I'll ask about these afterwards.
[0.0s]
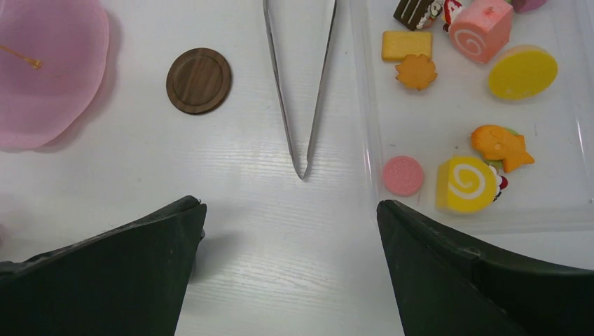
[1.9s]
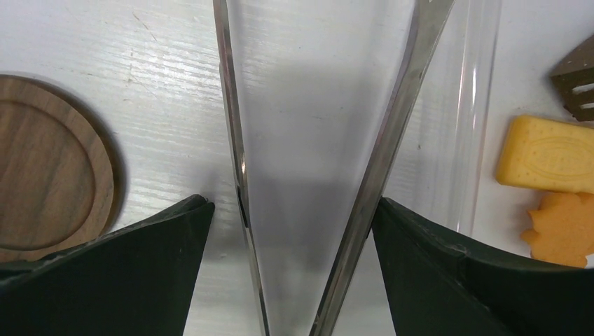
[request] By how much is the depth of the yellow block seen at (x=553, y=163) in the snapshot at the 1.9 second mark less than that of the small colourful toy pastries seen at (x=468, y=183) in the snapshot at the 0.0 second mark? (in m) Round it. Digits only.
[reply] 0.15
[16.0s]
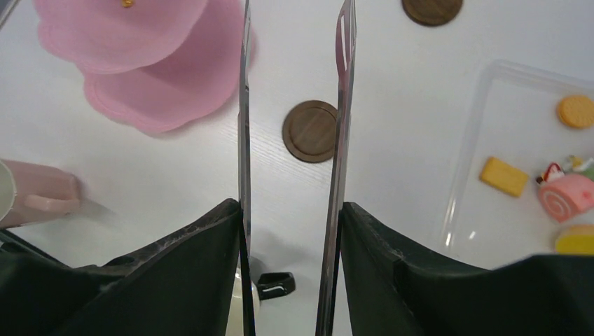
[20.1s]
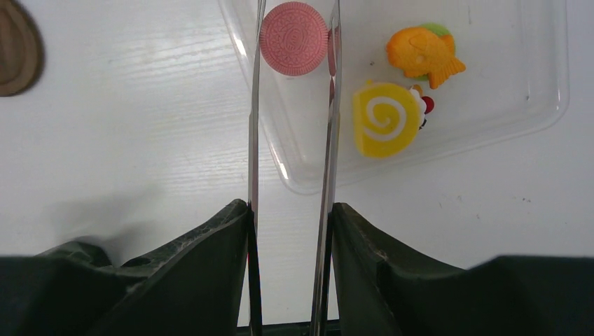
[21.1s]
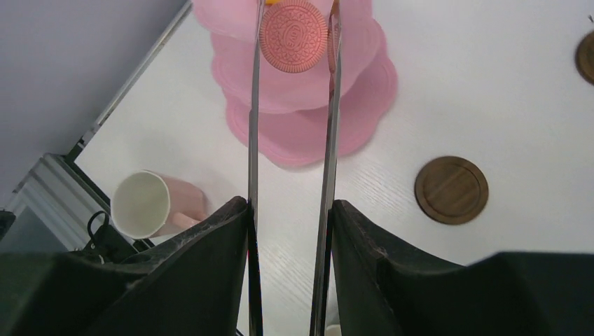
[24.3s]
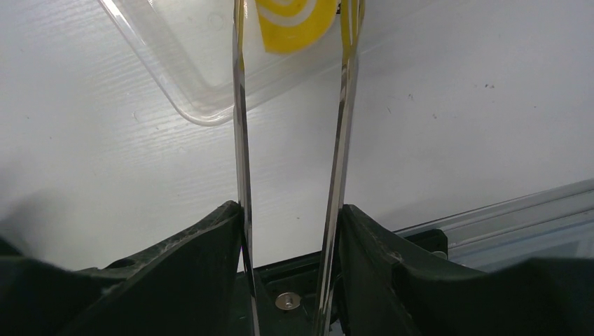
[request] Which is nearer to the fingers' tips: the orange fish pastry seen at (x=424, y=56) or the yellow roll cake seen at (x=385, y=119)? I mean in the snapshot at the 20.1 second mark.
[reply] yellow roll cake
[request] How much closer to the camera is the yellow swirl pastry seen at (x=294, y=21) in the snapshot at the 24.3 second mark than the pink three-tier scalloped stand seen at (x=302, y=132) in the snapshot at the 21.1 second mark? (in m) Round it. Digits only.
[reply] 0.28
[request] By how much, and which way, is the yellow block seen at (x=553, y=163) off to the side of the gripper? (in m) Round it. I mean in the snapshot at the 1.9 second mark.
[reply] right: 0.13
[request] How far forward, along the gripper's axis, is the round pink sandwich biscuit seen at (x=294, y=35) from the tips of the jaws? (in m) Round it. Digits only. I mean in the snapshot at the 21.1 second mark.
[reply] 0.06
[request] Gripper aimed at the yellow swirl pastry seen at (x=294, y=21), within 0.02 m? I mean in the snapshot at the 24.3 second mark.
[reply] no
